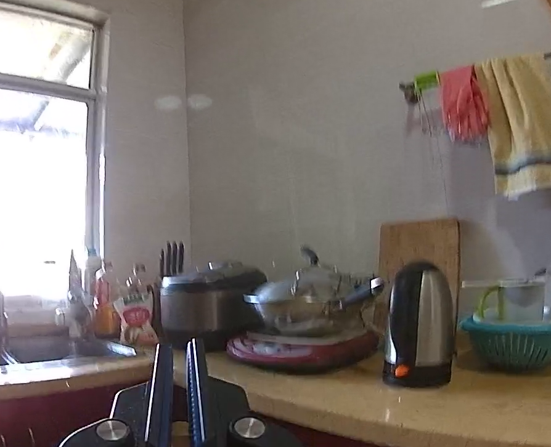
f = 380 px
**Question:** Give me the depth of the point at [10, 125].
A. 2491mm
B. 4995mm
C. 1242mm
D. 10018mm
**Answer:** C

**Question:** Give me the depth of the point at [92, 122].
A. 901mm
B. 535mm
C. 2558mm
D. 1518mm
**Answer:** D

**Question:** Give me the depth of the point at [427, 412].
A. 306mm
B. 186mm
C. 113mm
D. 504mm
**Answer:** D

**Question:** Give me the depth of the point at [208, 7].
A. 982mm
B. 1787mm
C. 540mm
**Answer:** B

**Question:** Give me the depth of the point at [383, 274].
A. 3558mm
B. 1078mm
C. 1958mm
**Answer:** B

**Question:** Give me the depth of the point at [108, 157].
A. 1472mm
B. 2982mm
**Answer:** A

